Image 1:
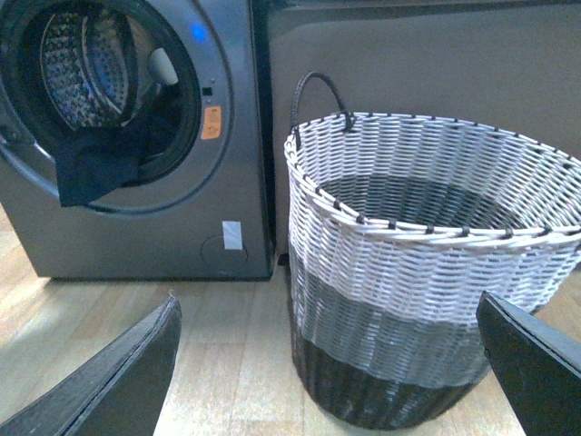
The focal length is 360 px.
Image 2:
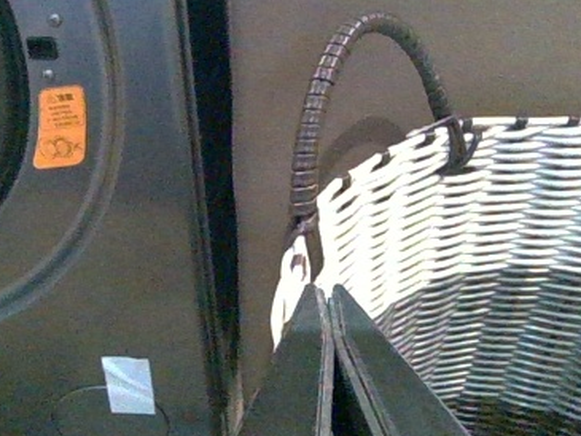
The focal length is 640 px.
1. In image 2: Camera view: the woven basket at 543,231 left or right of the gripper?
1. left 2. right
2
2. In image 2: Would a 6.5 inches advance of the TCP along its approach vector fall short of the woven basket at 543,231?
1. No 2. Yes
2
